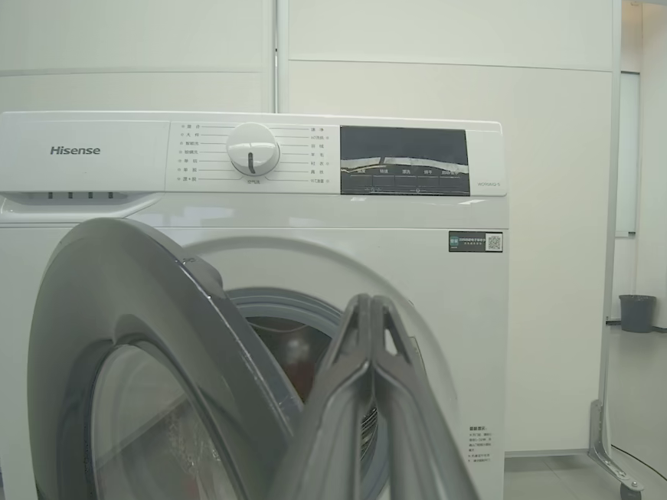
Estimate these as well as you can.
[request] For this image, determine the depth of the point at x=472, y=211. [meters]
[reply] 0.410
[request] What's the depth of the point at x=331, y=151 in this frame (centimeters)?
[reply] 41.1
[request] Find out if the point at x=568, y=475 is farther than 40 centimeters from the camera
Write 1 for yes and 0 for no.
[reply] 1
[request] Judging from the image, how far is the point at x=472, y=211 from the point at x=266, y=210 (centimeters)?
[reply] 22.5
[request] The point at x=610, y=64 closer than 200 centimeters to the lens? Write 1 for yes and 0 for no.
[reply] 1
